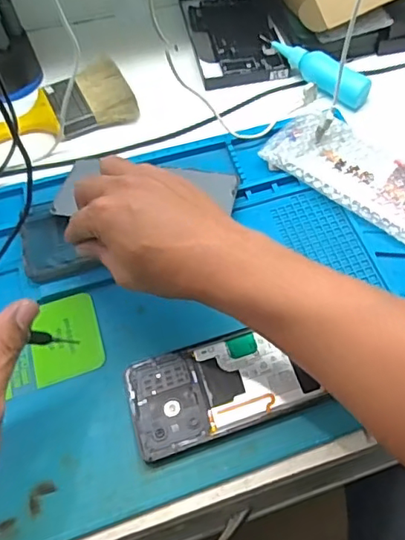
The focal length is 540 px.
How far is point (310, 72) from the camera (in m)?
0.59
